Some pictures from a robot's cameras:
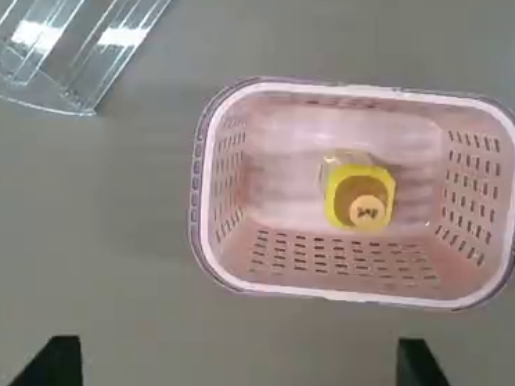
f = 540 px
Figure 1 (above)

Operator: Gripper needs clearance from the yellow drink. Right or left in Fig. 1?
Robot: Left.
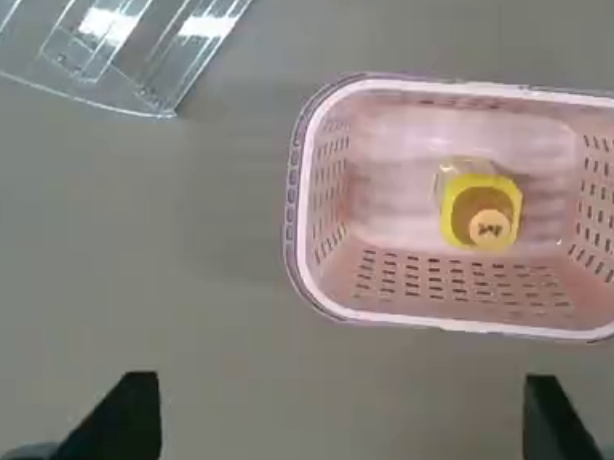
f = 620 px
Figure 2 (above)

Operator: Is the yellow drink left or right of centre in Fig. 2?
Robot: Right.
